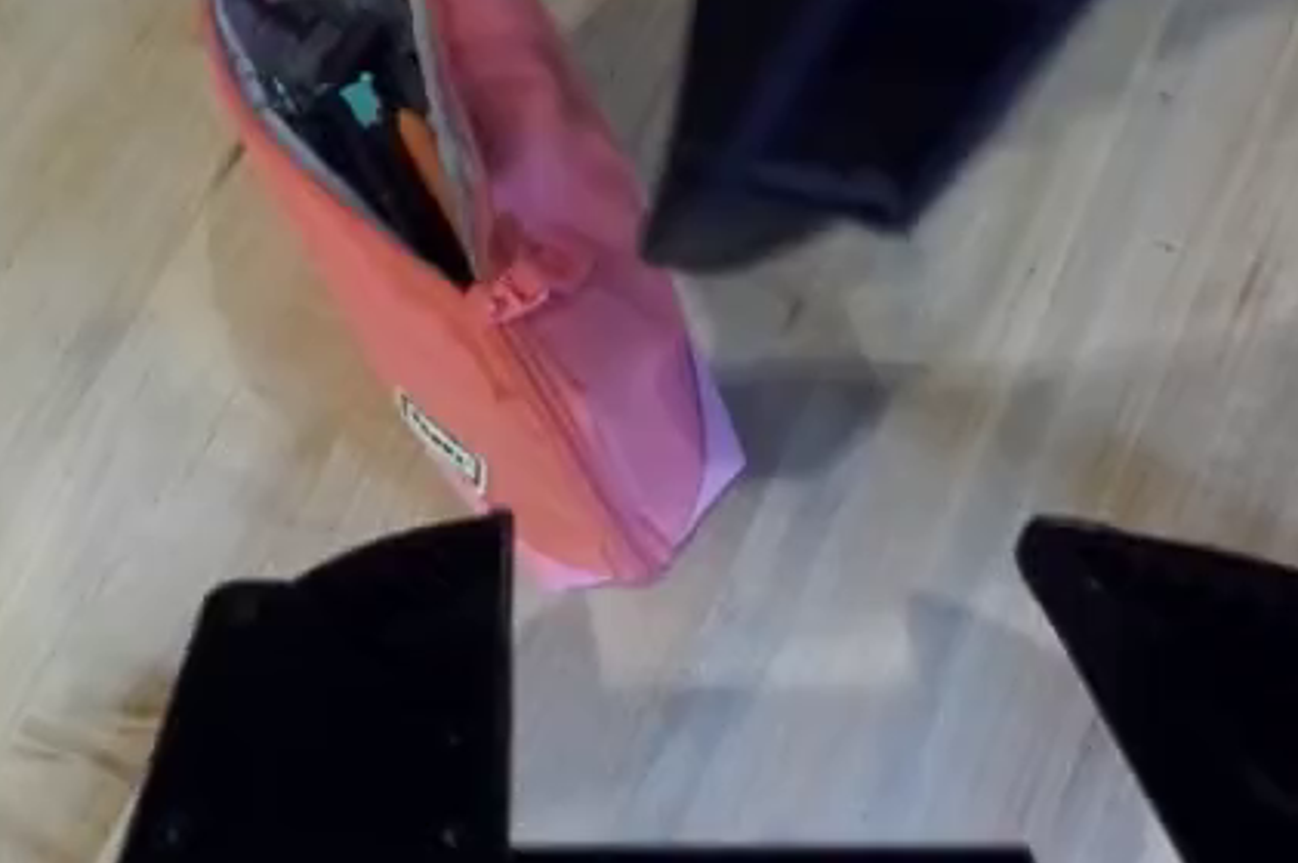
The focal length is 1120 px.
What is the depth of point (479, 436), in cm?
31.3
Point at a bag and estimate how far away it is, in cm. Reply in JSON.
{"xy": [451, 180], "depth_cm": 31.5}
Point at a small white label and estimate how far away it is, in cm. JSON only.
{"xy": [423, 426], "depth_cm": 33.7}
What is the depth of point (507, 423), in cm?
29.6
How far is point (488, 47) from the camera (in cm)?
33.0
